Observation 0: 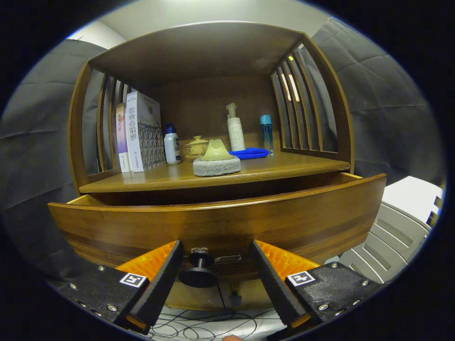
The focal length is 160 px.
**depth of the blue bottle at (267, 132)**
That's 45.8 cm.

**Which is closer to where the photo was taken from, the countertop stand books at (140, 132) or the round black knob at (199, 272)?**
That's the round black knob.

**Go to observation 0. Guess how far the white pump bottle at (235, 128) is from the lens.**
Roughly 45.8 cm.

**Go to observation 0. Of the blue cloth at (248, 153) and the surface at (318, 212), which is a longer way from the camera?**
The blue cloth at (248, 153) is deeper.

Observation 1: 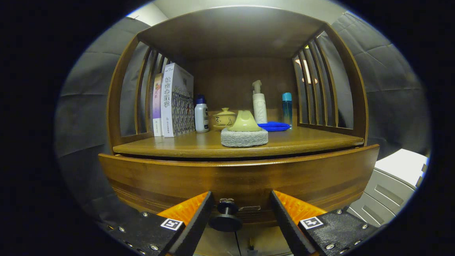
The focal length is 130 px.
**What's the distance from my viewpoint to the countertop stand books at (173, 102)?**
Somewhere near 33.1 cm.

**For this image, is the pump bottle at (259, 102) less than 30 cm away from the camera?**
nope

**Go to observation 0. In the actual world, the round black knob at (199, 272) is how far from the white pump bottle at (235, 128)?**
Roughly 43.6 cm.

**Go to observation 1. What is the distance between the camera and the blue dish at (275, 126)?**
Maybe 34.1 cm.

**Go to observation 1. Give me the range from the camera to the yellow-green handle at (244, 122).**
Depth: 19.2 cm.

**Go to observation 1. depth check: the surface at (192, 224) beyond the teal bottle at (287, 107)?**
nope

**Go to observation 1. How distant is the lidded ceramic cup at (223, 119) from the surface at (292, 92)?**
Somewhere around 33.3 cm.

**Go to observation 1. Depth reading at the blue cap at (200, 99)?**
40.1 cm from the camera.

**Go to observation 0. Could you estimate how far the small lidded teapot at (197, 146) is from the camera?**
Depth: 42.3 cm.

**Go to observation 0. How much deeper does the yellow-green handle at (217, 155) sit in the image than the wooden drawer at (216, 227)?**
It's 9.3 cm deeper.

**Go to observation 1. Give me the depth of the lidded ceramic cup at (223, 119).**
39.4 cm or so.

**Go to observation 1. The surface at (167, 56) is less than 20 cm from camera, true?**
nope

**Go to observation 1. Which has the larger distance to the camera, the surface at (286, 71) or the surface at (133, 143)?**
I'd go with the surface at (286, 71).

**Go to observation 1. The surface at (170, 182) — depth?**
About 14.5 cm.

